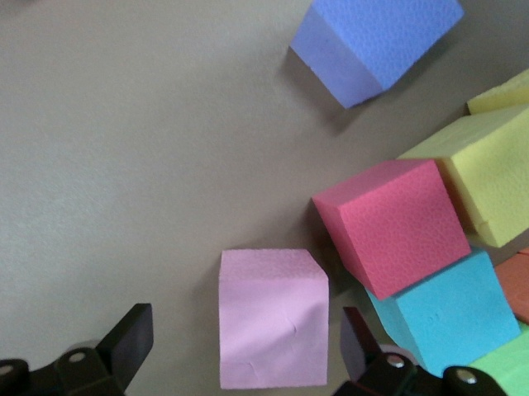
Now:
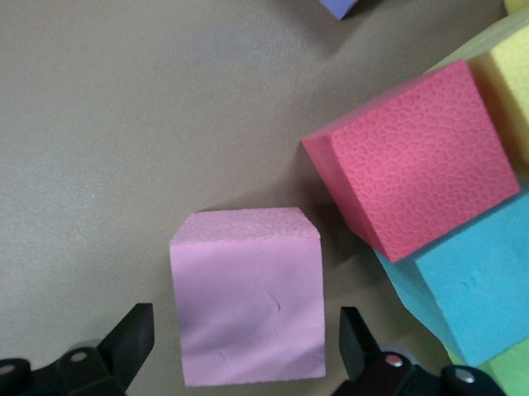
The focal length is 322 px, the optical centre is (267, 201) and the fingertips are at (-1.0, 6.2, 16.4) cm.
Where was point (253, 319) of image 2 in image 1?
[275, 339]
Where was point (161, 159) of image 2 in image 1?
[200, 206]
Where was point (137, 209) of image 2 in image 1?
[179, 244]
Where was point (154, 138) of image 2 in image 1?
[195, 188]
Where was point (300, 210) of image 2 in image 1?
[308, 253]
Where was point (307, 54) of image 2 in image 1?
[320, 132]
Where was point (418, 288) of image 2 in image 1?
[397, 319]
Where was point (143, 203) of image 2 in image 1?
[183, 240]
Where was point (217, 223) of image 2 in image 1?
[247, 262]
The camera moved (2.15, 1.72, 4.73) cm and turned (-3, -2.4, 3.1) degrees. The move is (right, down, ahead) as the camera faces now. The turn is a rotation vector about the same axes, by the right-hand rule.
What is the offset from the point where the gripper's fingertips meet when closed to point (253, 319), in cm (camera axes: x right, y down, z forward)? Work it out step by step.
Same point in image 1: (275, 339)
Lens distortion: small
Without the rotation = (275, 339) rotated by (3, 2.4, -3.1) degrees = (295, 319)
Disparity in x = 295 - 253 = 42 px
Pixels from centre = 295 - 267 = 28 px
Depth = (focal length * move right - pixels from centre * move ahead) / disparity = (322 * 2.15 - 28 * 4.73) / 42 = (692.3 - 132.44) / 42 = 559.86 / 42 = 13.3 cm
Right of the camera = (x - centre x) * depth / focal length = (253 - 267) * 13.3 / 322 = -0.6 cm
Down from the camera = (y - centre y) * depth / focal length = (319 - 201) * 13.3 / 322 = 4.9 cm
From the fingertips = (right, down, depth) - fingertips = (-0.6, 4.9, 13.3) - (-1.0, 6.2, 16.4) = (0.4, -1.3, -3.1) cm
Between the fingers? maybe
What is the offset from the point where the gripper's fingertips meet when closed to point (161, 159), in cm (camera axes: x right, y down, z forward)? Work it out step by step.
Same point in image 1: (200, 206)
Lens distortion: small
Without the rotation = (200, 206) rotated by (3, 2.4, -3.1) degrees = (214, 192)
Disparity in x = 214 - 161 = 53 px
Pixels from centre = 214 - 267 = -53 px
Depth = (focal length * move right - pixels from centre * move ahead) / disparity = (322 * 2.15 - (-53) * 4.73) / 53 = (692.3 - (-250.69)) / 53 = 942.99 / 53 = 17.8 cm
Right of the camera = (x - centre x) * depth / focal length = (161 - 267) * 17.8 / 322 = -5.9 cm
Down from the camera = (y - centre y) * depth / focal length = (159 - 201) * 17.8 / 322 = -2.3 cm
From the fingertips = (right, down, depth) - fingertips = (-5.9, -2.3, 17.8) - (-1.0, 6.2, 16.4) = (-4.9, -8.5, 1.4) cm
Between the fingers? no
